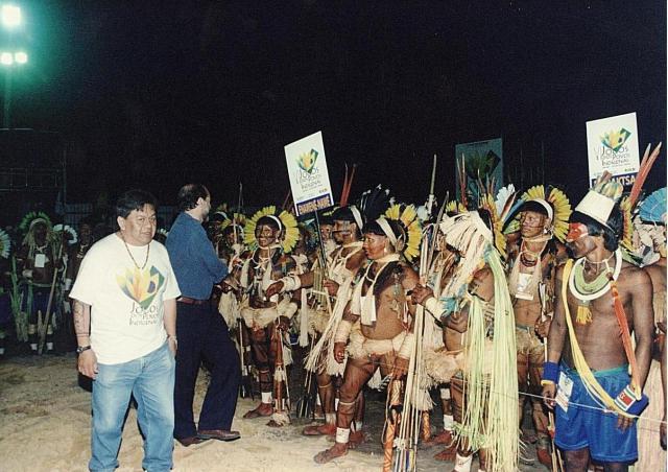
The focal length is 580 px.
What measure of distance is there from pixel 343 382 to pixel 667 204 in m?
2.88

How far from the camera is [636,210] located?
5273 millimetres

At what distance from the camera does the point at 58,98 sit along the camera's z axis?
52.5 feet

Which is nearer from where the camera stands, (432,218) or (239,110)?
(432,218)

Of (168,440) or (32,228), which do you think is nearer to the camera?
(168,440)

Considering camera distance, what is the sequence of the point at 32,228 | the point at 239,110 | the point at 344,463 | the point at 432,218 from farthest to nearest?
the point at 239,110, the point at 32,228, the point at 432,218, the point at 344,463

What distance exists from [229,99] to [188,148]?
200cm

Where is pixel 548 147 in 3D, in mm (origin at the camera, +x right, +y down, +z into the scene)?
(4114, -1692, 11148)

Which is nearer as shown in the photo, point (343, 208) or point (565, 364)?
point (565, 364)

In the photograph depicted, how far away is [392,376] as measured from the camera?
4.49 metres

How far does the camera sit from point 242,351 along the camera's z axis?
6770 mm

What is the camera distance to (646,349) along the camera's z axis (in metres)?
3.49

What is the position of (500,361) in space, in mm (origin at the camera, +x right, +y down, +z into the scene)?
(1180, 892, 4121)

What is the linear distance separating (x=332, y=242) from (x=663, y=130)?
5212 millimetres

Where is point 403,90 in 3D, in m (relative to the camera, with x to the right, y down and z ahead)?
(1.80, -3.77, 15.05)

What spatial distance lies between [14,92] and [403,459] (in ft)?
49.9

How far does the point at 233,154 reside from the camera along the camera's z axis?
17453 mm

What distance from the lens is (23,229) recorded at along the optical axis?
9375 mm

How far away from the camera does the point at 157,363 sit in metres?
4.15

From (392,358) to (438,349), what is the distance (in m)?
0.38

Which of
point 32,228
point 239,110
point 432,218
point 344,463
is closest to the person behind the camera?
point 344,463

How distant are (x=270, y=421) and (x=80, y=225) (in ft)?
17.9

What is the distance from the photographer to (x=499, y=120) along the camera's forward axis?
12750mm
